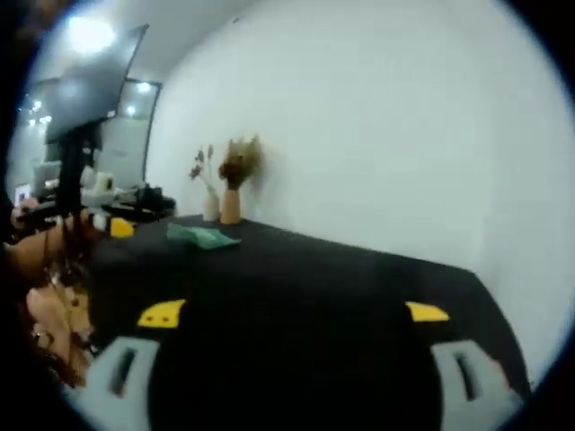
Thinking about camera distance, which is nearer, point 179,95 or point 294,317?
point 294,317

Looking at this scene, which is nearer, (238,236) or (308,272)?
(308,272)

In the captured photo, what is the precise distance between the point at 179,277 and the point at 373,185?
58.5 centimetres

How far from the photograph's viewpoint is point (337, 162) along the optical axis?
2.031 ft

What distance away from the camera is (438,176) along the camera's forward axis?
1.455 ft

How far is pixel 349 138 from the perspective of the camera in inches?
22.95

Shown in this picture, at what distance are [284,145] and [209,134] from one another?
58.5 cm

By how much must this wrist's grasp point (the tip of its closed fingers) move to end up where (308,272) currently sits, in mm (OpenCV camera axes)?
(19, 65, 271)

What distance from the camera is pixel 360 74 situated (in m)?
0.516

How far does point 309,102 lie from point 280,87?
0.187 m

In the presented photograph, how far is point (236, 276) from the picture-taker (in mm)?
352

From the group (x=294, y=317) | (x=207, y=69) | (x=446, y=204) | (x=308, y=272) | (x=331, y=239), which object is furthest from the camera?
(x=207, y=69)

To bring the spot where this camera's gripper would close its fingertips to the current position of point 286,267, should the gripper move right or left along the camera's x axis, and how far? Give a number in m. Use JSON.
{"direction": "left", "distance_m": 0.031}

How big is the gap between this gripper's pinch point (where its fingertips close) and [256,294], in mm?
202

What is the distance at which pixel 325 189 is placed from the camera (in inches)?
25.75

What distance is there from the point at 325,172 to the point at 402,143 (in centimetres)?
28.6

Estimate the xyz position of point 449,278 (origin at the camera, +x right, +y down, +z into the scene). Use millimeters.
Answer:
(408, 163, 353)

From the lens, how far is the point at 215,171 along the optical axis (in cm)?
98.0

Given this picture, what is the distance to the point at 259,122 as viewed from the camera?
0.780 m

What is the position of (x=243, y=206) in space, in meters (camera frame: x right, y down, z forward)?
(-0.242, -0.049, 0.880)

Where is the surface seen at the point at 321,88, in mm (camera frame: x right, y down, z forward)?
(103, -501, 606)

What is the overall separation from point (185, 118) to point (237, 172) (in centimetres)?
100.8

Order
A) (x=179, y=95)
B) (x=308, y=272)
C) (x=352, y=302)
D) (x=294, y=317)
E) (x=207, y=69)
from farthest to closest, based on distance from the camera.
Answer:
(x=179, y=95), (x=207, y=69), (x=308, y=272), (x=352, y=302), (x=294, y=317)

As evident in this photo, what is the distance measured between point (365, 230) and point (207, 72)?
4.930ft

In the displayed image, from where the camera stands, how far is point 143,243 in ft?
1.363

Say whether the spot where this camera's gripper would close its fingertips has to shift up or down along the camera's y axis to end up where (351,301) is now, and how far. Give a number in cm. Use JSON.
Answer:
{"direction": "down", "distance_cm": 9.1}

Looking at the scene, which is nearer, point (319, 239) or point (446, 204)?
point (446, 204)
